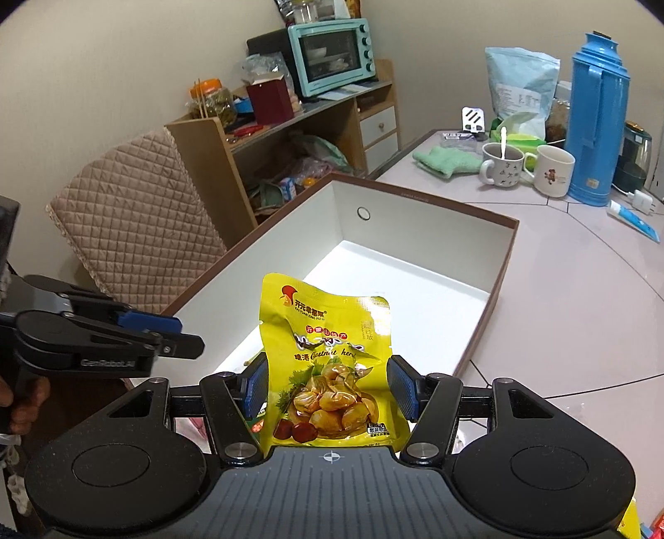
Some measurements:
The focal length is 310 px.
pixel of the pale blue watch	Not in frame.
yellow chestnut snack packet pixel	328,332
